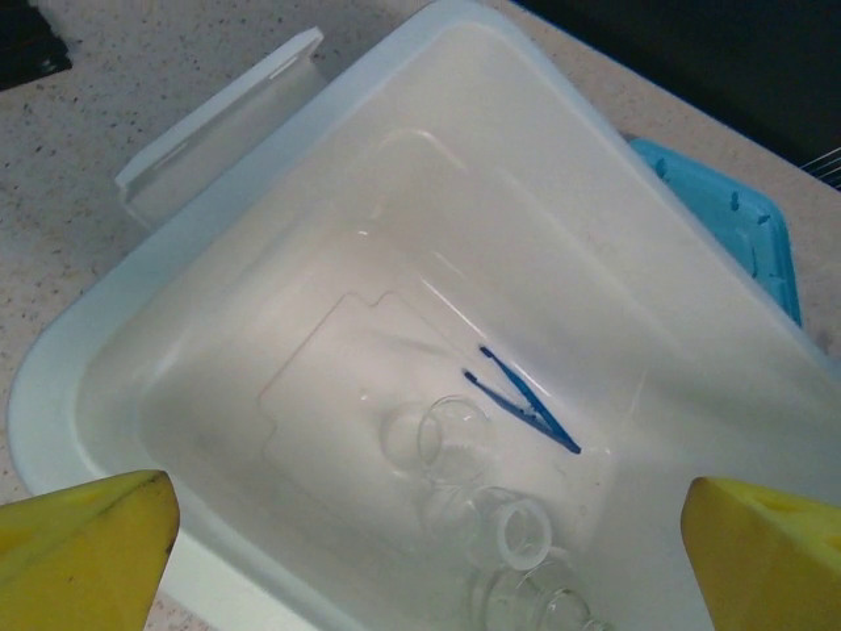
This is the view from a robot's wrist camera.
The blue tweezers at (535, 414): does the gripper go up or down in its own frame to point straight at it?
To aim directly at the blue tweezers at (535, 414), the end effector must shift, in its own frame, down.
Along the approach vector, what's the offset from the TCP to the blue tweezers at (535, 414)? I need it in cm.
23.7 centimetres.
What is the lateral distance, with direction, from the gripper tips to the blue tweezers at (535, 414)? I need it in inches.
3.1 inches right to line up with the blue tweezers at (535, 414).
